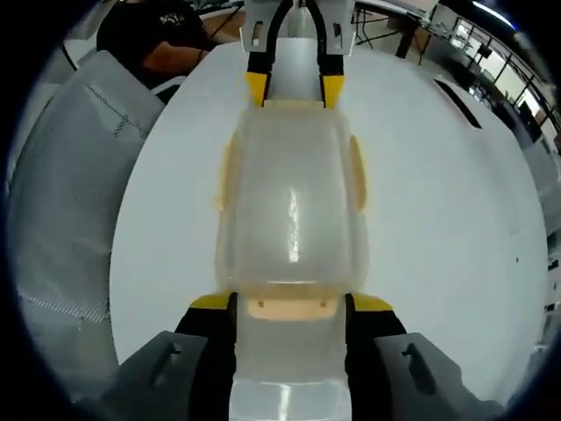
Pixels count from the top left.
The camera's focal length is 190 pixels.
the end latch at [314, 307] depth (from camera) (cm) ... 11.9
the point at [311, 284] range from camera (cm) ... 12.3
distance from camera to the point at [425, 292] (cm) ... 11.9
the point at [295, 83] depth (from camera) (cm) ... 20.3
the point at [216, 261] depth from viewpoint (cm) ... 13.1
